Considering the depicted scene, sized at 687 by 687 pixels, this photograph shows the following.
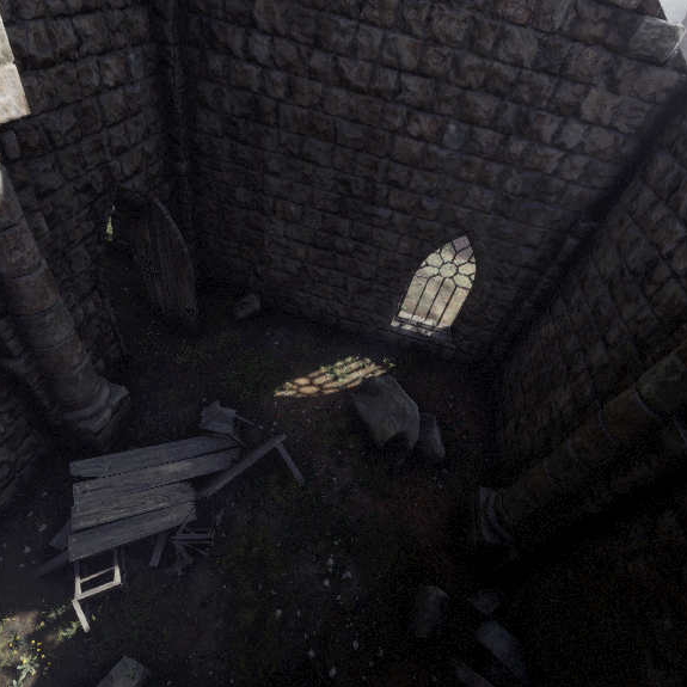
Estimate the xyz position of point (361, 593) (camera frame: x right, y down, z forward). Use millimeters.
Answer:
(296, 4252, 6486)

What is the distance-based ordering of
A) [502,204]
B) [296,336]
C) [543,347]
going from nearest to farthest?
[502,204] → [543,347] → [296,336]

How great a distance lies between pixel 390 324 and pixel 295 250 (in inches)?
125

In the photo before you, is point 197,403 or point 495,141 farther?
point 197,403

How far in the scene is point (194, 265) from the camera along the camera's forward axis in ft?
32.8

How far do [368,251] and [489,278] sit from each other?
2.86 metres

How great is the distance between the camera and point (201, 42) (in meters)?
6.83

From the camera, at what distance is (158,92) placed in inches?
280

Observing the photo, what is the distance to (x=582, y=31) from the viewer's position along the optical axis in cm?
587

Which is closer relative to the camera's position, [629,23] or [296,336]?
[629,23]

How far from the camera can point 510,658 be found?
6080mm

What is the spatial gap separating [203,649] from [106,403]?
436cm

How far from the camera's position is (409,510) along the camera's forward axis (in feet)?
25.5

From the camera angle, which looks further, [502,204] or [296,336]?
[296,336]

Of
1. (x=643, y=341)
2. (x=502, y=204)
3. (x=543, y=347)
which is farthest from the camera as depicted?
(x=543, y=347)

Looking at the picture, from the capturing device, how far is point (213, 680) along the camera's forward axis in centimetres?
552

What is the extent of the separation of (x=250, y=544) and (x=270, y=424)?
2.40 metres

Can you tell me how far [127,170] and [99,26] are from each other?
204cm

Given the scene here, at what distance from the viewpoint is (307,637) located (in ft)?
19.6

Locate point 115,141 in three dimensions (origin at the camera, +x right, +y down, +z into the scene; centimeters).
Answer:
(-384, -338, 640)

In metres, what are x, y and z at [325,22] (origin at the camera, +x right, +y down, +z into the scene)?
(-0.30, -5.29, 6.32)

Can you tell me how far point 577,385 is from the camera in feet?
22.0

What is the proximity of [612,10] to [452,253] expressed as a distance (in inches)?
375
